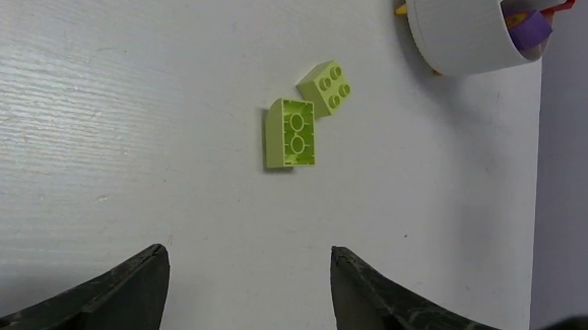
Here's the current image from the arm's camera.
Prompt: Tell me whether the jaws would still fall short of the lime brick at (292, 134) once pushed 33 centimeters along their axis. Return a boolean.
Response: False

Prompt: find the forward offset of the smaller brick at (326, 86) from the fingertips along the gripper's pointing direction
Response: Something like 18 centimeters.

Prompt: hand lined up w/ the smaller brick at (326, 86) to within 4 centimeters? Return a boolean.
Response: False

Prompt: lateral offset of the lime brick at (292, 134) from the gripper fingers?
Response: 3 centimeters right, roughly.

